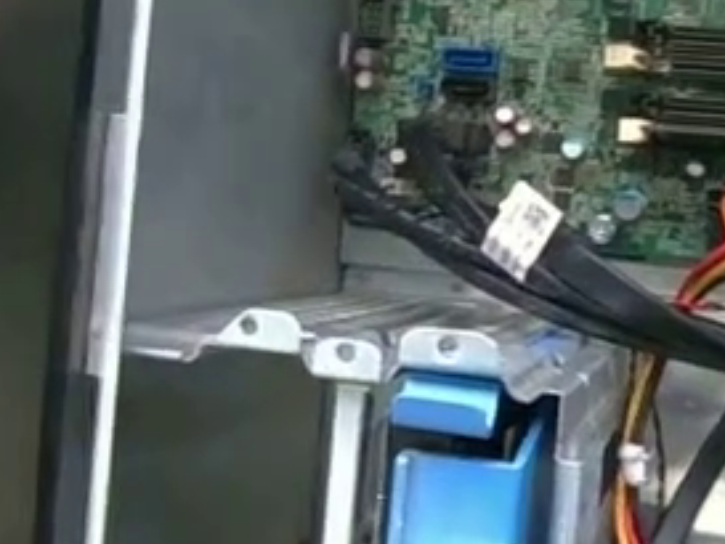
Question: What's the camera depth reading for the point at (x=566, y=348)?
Options: 14.7 centimetres | 33.4 centimetres | 22.1 centimetres
Answer: 22.1 centimetres

Question: I'm wondering how far the point at (x=75, y=266) is from the blue carrier @ (x=463, y=510).
Options: 7.6 centimetres | 4.8 centimetres | 12.1 centimetres
Answer: 7.6 centimetres

Question: Give the depth of the blue carrier @ (x=463, y=510) relative to the camera.
Options: 10.8 centimetres | 17.8 centimetres | 3.9 centimetres | 6.5 centimetres
Answer: 17.8 centimetres

Question: camera to the point at (x=41, y=340) distance pls
Options: 18.5 centimetres | 32.3 centimetres
Answer: 18.5 centimetres

